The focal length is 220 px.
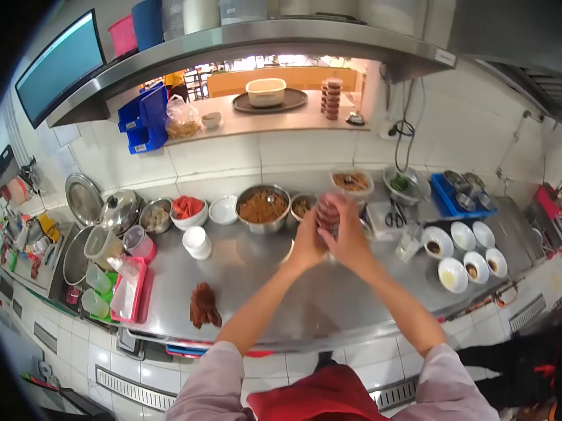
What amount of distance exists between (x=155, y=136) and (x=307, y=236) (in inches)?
29.06

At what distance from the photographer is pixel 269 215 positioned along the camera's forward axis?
0.82 meters

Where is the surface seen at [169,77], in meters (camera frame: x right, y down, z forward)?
(-1.848, -2.092, 2.604)

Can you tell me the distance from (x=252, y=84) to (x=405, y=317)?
3.764 feet

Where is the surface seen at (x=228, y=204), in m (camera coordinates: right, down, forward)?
(-0.233, -0.028, 0.938)

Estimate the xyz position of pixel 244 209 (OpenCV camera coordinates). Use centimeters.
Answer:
(-14.4, -0.5, 83.8)

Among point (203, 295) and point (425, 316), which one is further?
point (203, 295)

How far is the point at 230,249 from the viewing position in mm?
852

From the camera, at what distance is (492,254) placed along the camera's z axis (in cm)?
66.3

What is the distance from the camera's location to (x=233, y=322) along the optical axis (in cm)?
38.4

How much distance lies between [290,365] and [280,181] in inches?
48.47

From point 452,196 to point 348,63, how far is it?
9.641 feet

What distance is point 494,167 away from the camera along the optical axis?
0.94 meters

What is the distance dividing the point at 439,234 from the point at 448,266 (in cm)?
17.5

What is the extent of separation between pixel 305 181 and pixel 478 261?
0.88 meters

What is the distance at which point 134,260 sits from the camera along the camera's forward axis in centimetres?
74.5

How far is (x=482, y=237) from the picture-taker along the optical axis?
0.73m

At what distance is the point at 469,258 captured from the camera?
0.66 meters

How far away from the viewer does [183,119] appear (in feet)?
2.55
